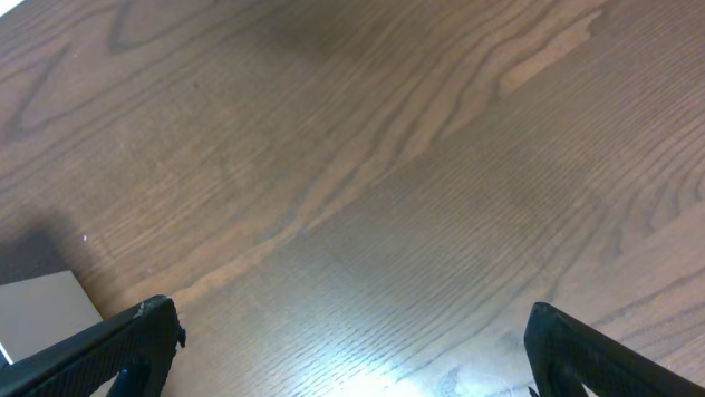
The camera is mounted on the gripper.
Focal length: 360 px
### How far is point (100, 92) from me, looking through this camera?
Point (100, 92) sits 13.7 in from the camera.

### Depth estimate for point (135, 165), please.
Point (135, 165) appears at a camera distance of 13.6 in.

### So how far is point (366, 149) from point (677, 46)?
The actual distance between point (366, 149) and point (677, 46) is close to 11.9 in.

### Compute the depth of point (366, 149) in camera coordinates.
The z-distance from the camera to point (366, 149) is 13.4 in.

### Given 8 in, is point (368, 84) nearer the camera than that? True or false?
False.

### depth of point (527, 265)
Along the camera's viewing axis, point (527, 265) is 13.2 in out.

### What is the distance between point (368, 84) and point (100, 92), measured point to point?
Point (100, 92) lies at a distance from point (368, 84) of about 10.3 in.

### How far away does point (272, 40) sit from the point where this was shot?
Relative to the camera, point (272, 40) sits at a depth of 13.6 in.

